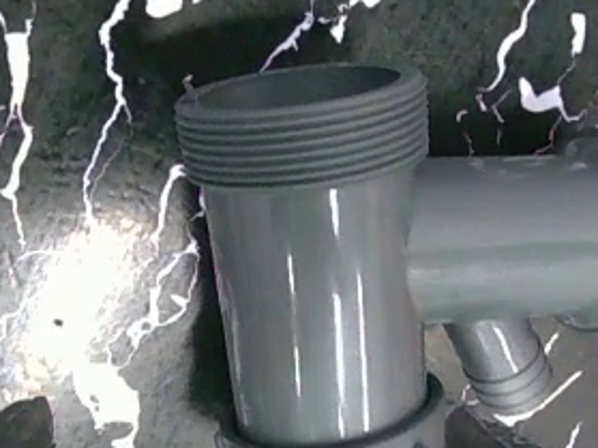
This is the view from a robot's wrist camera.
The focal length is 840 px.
Q1. If you measured from the camera, would the spot at <108, 204> or the spot at <301, 151> be closer?
A1. The spot at <301, 151>.

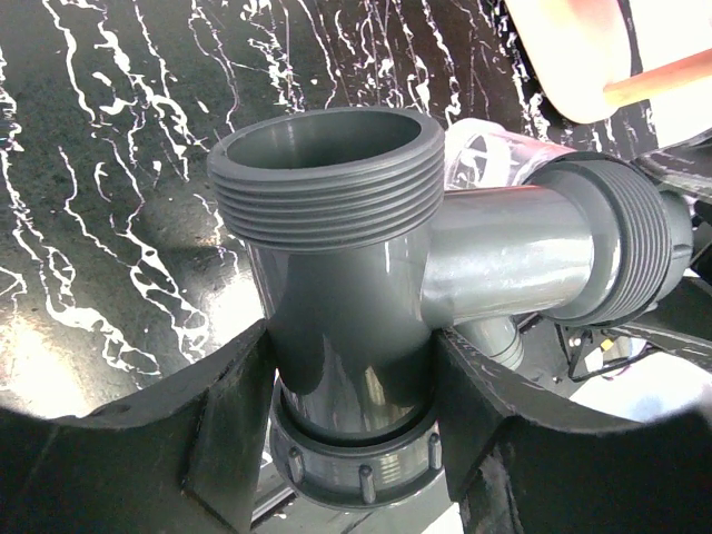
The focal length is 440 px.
Q2. If you measured from the camera, would the spot at <91, 48> or the spot at <243, 179> be closer?
A2. The spot at <243, 179>.

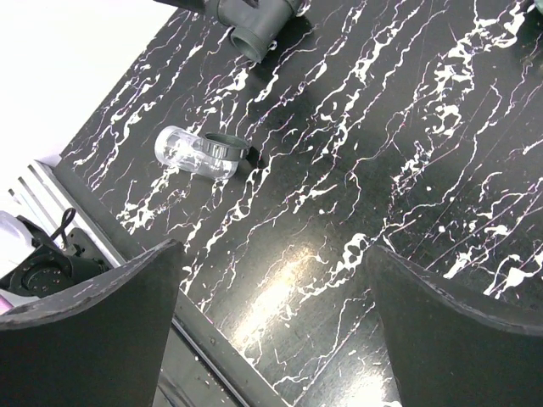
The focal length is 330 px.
Q3. If you measured from the camera, would the spot at <258, 181> or the spot at <524, 215> be closer?
A3. The spot at <524, 215>.

